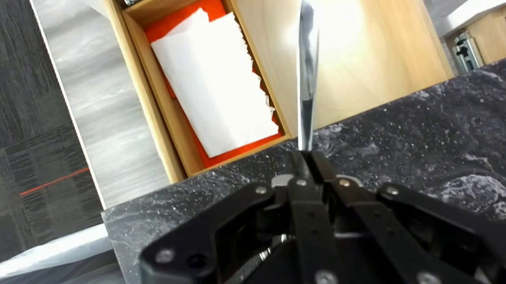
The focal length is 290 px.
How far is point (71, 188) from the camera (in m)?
1.25
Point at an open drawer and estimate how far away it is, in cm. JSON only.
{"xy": [387, 66], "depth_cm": 43.2}
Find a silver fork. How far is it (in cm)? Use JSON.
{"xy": [307, 75], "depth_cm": 16.5}
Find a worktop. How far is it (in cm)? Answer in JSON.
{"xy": [395, 126], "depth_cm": 28.4}
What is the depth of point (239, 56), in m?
0.43
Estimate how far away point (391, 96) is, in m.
0.43
